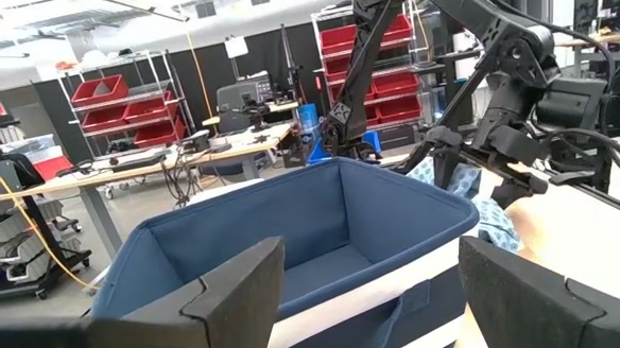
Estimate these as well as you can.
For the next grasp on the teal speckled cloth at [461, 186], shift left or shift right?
From the hand's current position, the teal speckled cloth at [461, 186] is to the right.

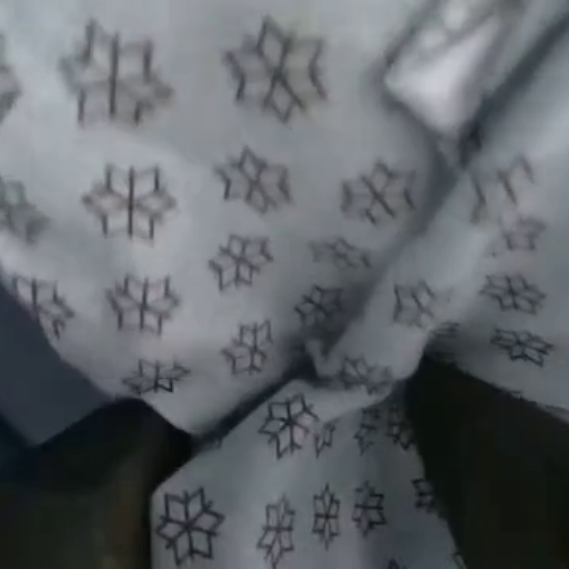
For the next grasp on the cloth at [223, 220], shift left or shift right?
From the hand's current position, the cloth at [223, 220] is to the left.

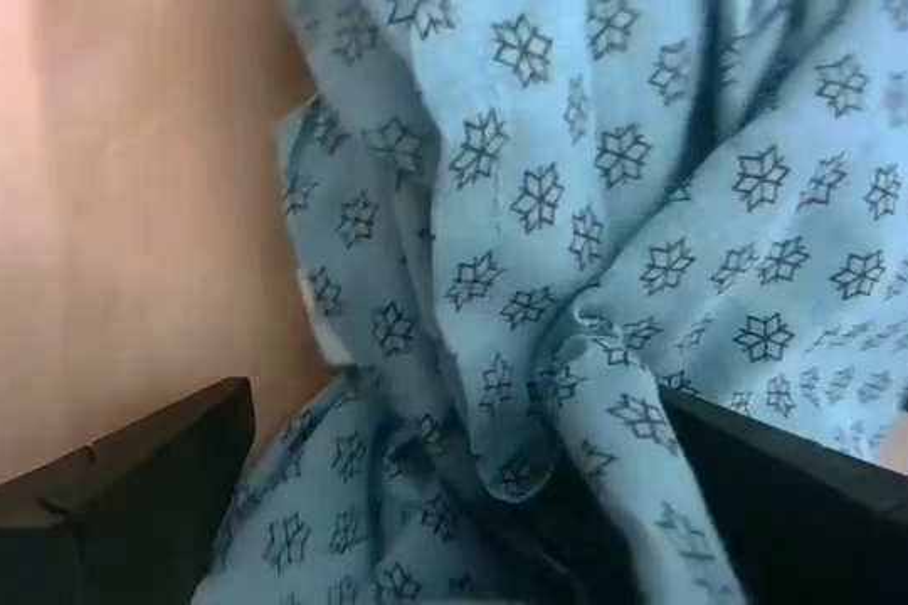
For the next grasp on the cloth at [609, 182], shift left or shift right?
From the hand's current position, the cloth at [609, 182] is to the right.

